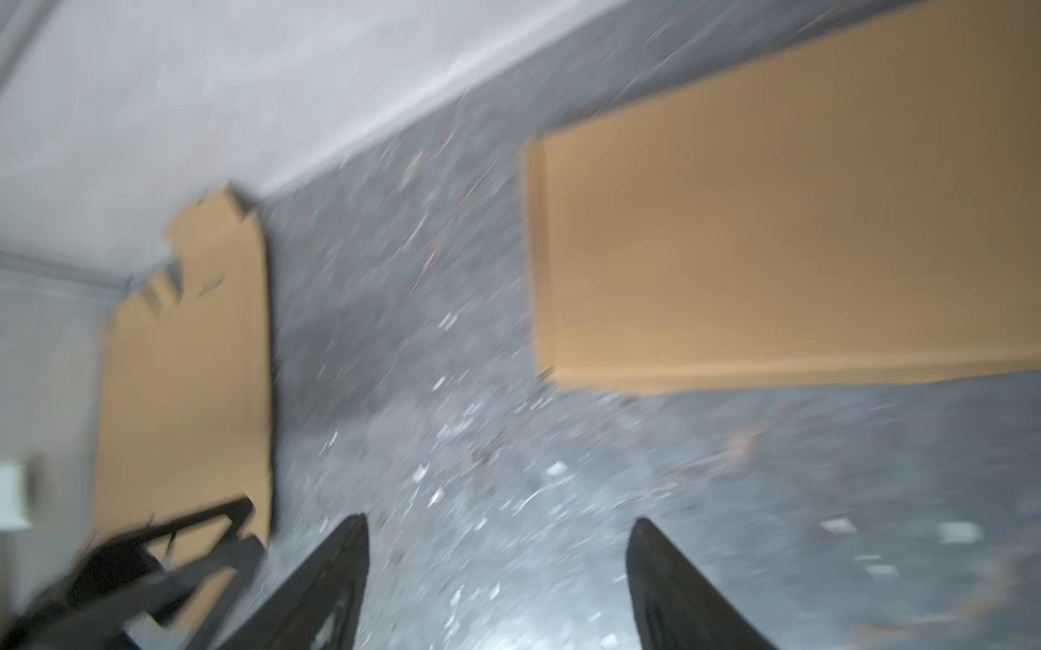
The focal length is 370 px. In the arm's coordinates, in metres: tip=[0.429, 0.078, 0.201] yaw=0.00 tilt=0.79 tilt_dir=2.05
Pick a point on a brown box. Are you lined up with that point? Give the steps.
Brown box: at (786, 224)
Going straight down, the gripper lands at: (604, 454)
Offset right in the picture ≈ 0.108 m
Offset up in the picture ≈ 0.117 m
Picture right, in the arm's axes = (cos(yaw), sin(yaw)) = (cos(0.00), sin(0.00)) = (1.000, 0.000)
Picture up, in the arm's axes = (-sin(yaw), cos(yaw)) = (0.000, 1.000)
Move = offset right × picture right + offset up × picture up = 0.108 × (1.000, 0.000) + 0.117 × (0.000, 1.000) = (0.108, 0.117) m
Target = tip + move = (0.429, 0.078) + (0.108, 0.117) = (0.537, 0.195) m
Length of the move = √(0.108² + 0.117²) = 0.159 m
Lined up (within 0.02 m)? 0.159 ≥ 0.02, so no
